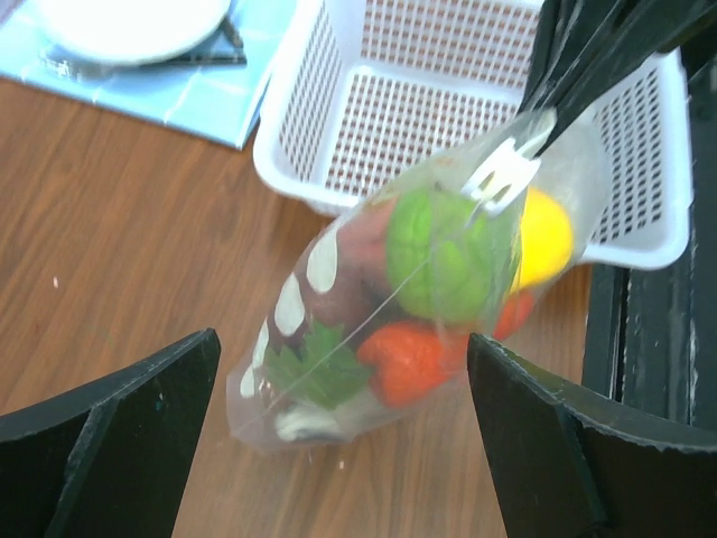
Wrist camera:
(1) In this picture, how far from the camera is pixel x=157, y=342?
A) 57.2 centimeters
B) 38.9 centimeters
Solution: B)
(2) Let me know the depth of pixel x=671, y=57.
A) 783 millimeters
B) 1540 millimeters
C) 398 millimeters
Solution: C)
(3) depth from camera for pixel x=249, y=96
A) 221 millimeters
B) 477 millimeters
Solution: B)
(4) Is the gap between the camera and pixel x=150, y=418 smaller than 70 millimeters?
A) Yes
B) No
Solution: B)
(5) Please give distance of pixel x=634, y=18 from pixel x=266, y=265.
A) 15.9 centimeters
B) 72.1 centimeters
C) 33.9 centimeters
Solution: C)
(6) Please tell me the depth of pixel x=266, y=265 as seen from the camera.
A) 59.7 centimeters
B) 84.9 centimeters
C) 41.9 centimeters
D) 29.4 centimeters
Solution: C)
